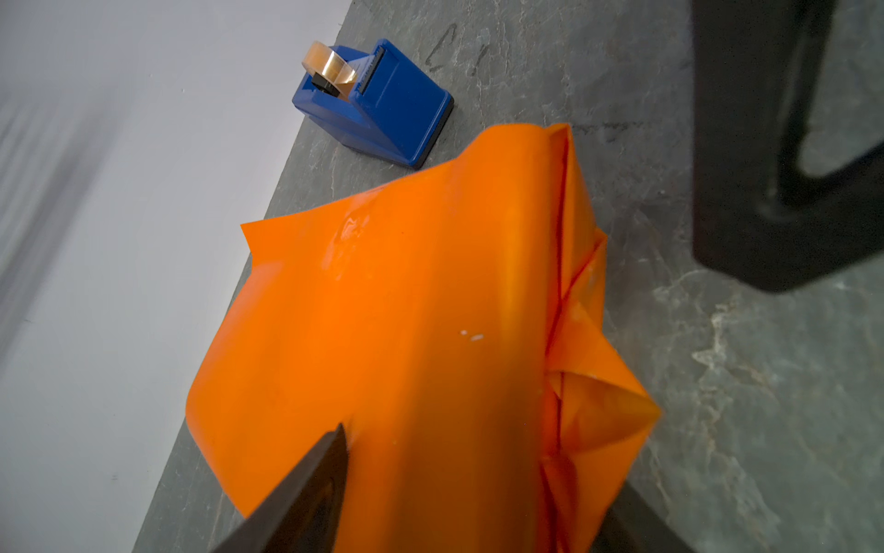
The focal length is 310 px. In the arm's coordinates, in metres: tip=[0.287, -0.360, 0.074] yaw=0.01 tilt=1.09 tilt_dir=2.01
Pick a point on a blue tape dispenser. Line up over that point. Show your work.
Blue tape dispenser: at (378, 105)
Spot straight below the gripper: (445, 452)
Gap right in the picture ≈ -0.058 m
Gap up in the picture ≈ 0.197 m
Picture right, in the arm's axes = (cos(yaw), sin(yaw)) = (cos(0.01), sin(0.01)) = (1.000, 0.010)
Picture up, in the arm's axes = (-sin(yaw), cos(yaw)) = (-0.010, 1.000)
Move = gap right × picture right + gap up × picture up = -0.058 × (1.000, 0.010) + 0.197 × (-0.010, 1.000) = (-0.060, 0.196) m
New position = tip + move = (0.287, -0.360) + (-0.060, 0.196) = (0.227, -0.164) m
Distance to move = √((-0.060)² + 0.196²) = 0.205 m
Lined up before moving (within 0.02 m)? 0.205 ≥ 0.02, so no
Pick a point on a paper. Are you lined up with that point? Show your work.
Paper: at (406, 311)
Spot straight below the gripper: (445, 452)
Gap right in the picture ≈ -0.005 m
Gap up in the picture ≈ 0.039 m
Picture right, in the arm's axes = (cos(yaw), sin(yaw)) = (cos(0.01), sin(0.01)) = (1.000, 0.010)
Picture up, in the arm's axes = (-sin(yaw), cos(yaw)) = (-0.010, 1.000)
Move = gap right × picture right + gap up × picture up = -0.005 × (1.000, 0.010) + 0.039 × (-0.010, 1.000) = (-0.005, 0.039) m
New position = tip + move = (0.287, -0.360) + (-0.005, 0.039) = (0.282, -0.321) m
Distance to move = √((-0.005)² + 0.039²) = 0.039 m
Lined up (within 0.02 m)? 0.039 ≥ 0.02, so no
